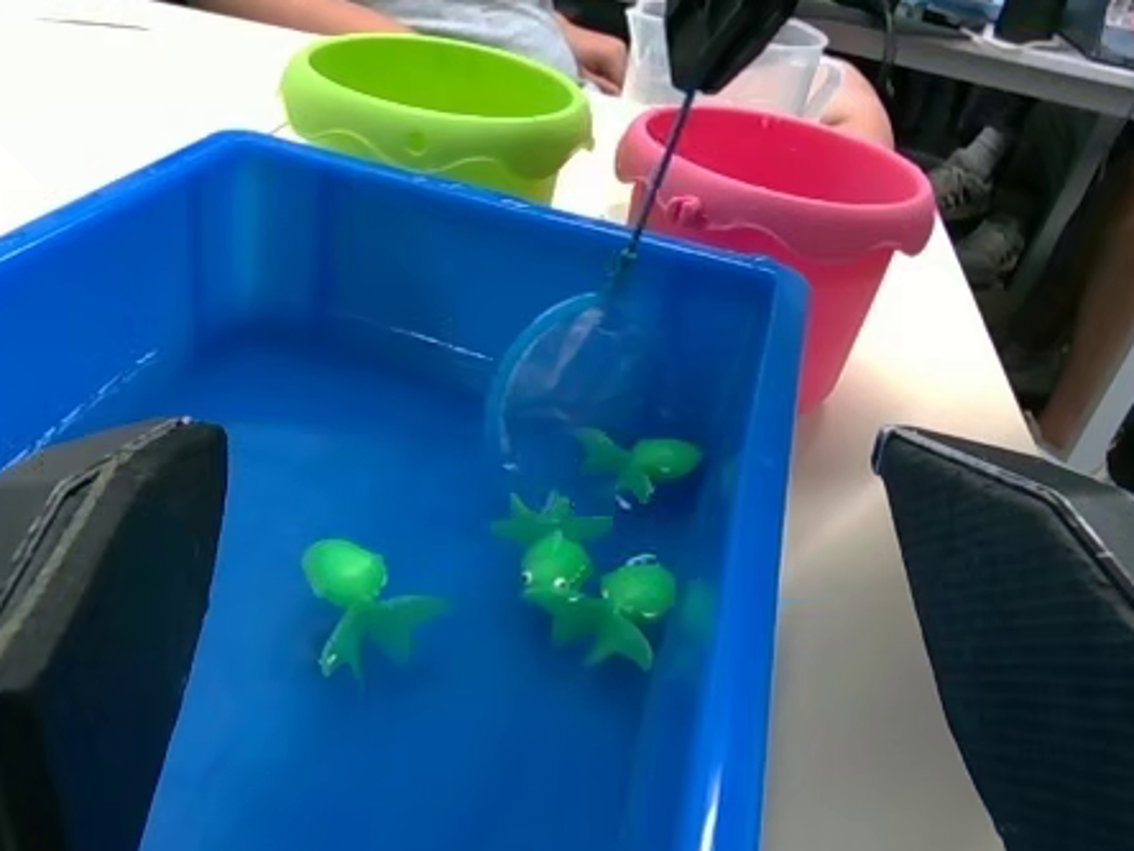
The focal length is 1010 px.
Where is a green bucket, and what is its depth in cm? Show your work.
Location: (435, 126)
Edges: (288, 67), (589, 145)
Size in the image = √((589 − 288)² + (145 − 67)²) = 311 px
True size ≈ 11.1 cm
Depth = focal length × true size / size in the image = 1010 × 11.1 / 311 = 36.0 cm
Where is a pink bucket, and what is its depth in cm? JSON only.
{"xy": [859, 215], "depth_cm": 31.8}
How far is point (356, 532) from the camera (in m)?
0.272
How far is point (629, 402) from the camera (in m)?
0.327
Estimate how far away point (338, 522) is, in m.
0.274
